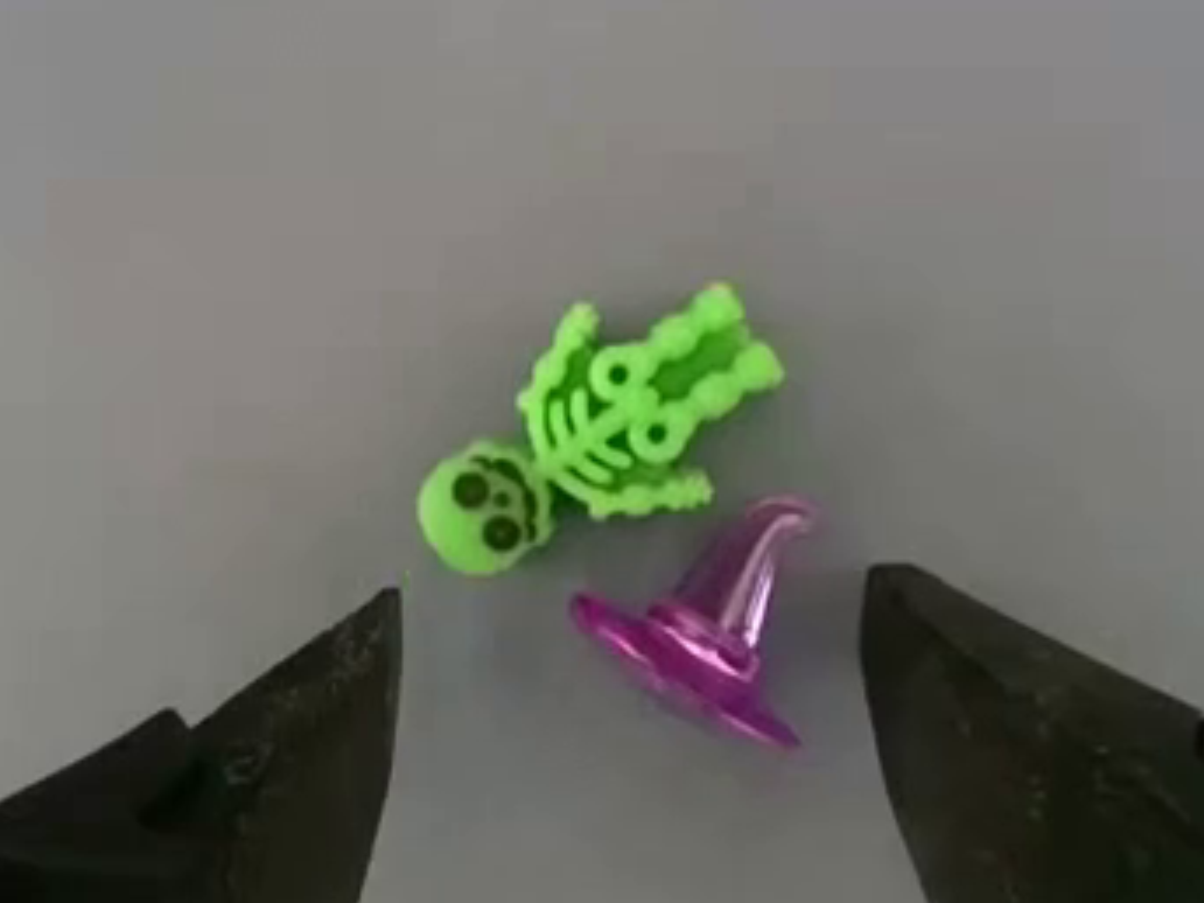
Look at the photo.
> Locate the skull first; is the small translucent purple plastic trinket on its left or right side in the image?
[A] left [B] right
[B]
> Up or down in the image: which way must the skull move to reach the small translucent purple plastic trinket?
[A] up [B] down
[B]
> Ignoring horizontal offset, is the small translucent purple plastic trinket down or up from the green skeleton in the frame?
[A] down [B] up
[A]
